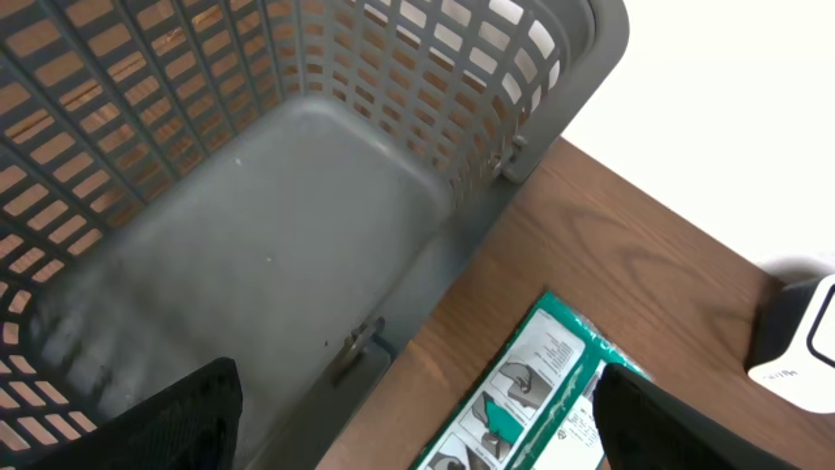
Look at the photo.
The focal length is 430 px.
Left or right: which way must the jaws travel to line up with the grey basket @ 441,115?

Should be right.

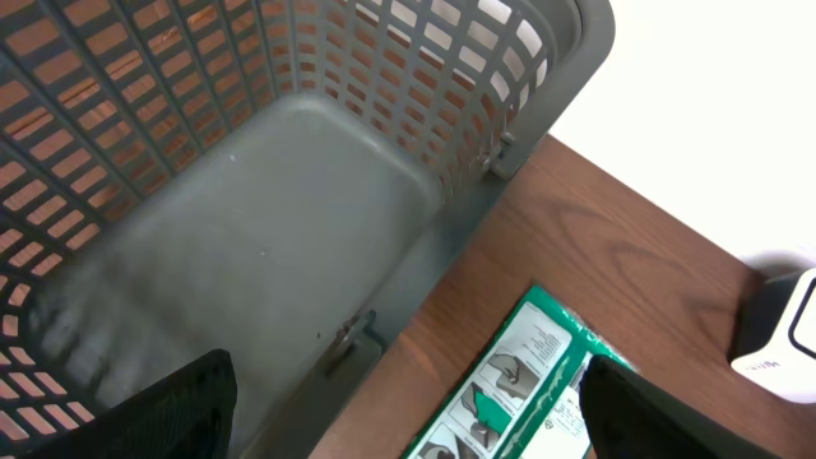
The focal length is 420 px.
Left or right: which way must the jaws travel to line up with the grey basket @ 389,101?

Should be left.

